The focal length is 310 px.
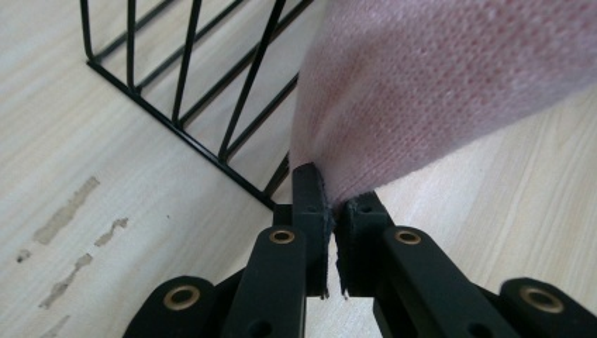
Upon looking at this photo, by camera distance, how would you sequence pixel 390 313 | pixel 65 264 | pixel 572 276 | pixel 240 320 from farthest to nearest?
pixel 572 276, pixel 65 264, pixel 390 313, pixel 240 320

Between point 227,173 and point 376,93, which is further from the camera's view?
point 227,173

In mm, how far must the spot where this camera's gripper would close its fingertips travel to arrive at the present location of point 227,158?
79

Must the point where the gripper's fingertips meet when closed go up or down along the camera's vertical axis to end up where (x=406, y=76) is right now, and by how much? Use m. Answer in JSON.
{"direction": "up", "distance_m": 0.029}

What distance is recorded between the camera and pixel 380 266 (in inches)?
3.11

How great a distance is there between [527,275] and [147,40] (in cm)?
27.5

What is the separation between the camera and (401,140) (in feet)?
0.25

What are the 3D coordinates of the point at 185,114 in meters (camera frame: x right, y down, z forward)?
(-0.065, -0.031, 0.175)

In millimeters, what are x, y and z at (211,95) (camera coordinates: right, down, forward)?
(-52, -44, 183)

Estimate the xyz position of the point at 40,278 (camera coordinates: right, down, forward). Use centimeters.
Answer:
(-12.4, 5.2, 14.6)

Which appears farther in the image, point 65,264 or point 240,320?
point 65,264

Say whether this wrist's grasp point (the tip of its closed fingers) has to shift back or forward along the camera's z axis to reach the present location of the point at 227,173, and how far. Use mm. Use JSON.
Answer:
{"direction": "forward", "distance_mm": 57}

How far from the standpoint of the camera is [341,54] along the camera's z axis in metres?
0.08

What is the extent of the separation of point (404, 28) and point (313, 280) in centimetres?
6.7

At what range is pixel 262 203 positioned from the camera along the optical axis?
0.17 m

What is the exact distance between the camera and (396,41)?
72 mm

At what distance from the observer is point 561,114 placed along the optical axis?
0.22 meters

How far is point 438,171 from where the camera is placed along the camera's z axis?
19.4cm

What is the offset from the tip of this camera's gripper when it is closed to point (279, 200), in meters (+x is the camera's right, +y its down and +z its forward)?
(-0.020, 0.010, 0.060)

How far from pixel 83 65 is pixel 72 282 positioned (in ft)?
0.40

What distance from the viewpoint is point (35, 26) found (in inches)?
7.11

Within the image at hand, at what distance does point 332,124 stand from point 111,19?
181 millimetres

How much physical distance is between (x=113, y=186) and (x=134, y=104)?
48 mm

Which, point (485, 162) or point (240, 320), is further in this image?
point (485, 162)

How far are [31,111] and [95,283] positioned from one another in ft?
0.33

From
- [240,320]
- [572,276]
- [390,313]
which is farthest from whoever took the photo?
[572,276]

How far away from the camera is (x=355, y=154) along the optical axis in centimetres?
8.5
